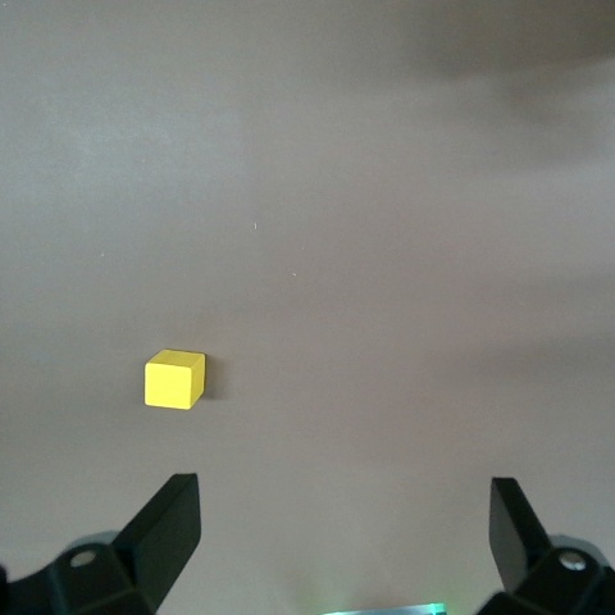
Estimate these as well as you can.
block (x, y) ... (176,379)
